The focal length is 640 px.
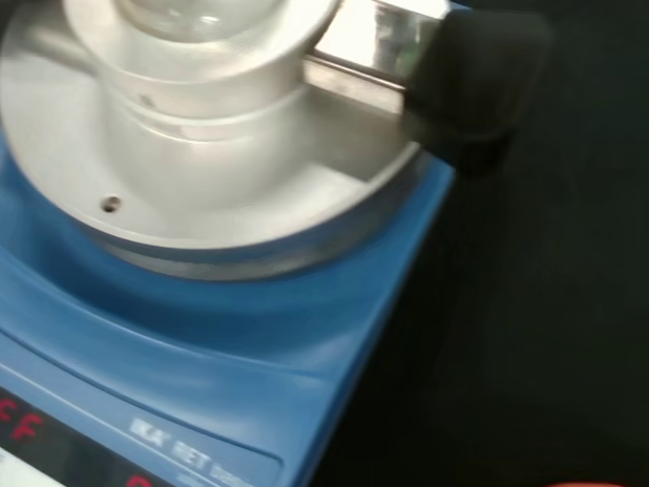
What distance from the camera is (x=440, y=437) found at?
24.0 cm

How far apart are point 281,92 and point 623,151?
0.175 meters

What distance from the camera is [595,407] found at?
0.789 feet

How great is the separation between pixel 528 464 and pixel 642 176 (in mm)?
132

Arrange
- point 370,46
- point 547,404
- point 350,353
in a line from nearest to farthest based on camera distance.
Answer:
1. point 370,46
2. point 350,353
3. point 547,404

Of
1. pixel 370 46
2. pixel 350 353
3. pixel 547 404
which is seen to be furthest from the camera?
pixel 547 404

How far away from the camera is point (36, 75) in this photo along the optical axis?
20.2 centimetres

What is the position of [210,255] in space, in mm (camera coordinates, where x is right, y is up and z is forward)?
(-32, -3, 181)

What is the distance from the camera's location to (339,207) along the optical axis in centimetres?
17.9

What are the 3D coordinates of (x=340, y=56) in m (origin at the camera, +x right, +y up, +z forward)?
(0.004, 0.050, 0.171)

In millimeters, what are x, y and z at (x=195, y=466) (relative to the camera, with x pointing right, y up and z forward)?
(-38, -66, 191)

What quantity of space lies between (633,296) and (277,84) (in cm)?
17.0

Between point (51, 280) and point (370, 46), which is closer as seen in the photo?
point (370, 46)

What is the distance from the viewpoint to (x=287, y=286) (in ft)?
0.674

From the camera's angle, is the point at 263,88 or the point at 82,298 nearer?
the point at 263,88

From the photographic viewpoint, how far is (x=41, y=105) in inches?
7.76

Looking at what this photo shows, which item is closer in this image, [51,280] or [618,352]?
[51,280]

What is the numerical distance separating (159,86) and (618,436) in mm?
199

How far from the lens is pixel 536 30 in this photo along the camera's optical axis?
16.2 centimetres

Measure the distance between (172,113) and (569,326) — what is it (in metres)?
0.171

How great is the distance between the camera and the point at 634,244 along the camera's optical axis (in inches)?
10.42

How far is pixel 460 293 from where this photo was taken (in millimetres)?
262

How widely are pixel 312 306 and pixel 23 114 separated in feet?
0.347
